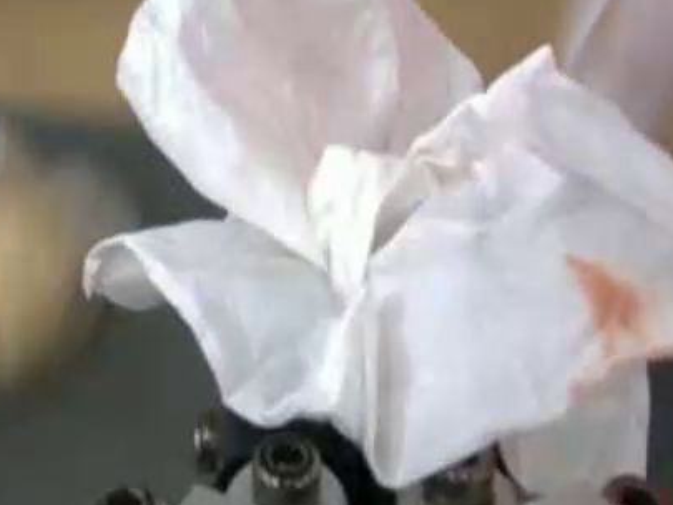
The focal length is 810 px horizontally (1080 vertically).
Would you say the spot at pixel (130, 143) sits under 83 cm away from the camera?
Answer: Yes.
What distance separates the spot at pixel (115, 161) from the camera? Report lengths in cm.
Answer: The spot at pixel (115, 161) appears at a camera distance of 48.8 cm.
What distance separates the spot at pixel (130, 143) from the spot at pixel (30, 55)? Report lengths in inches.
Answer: The spot at pixel (130, 143) and the spot at pixel (30, 55) are 5.0 in apart.
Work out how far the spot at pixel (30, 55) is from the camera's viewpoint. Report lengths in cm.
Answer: In camera coordinates, the spot at pixel (30, 55) has a depth of 56.9 cm.
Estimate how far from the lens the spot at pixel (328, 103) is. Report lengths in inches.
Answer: The range from the camera to the spot at pixel (328, 103) is 5.0 in.
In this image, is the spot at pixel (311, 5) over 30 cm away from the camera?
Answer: No.
